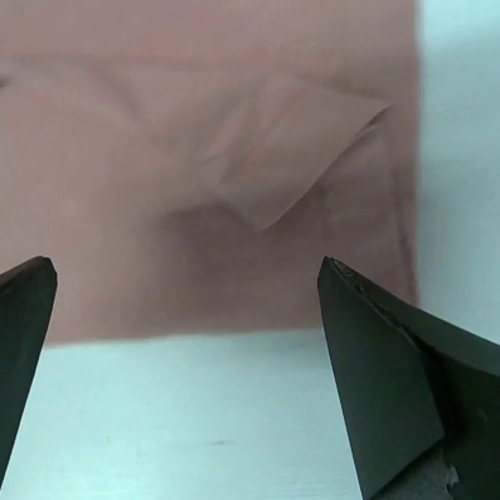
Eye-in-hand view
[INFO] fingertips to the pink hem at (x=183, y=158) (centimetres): 6.5
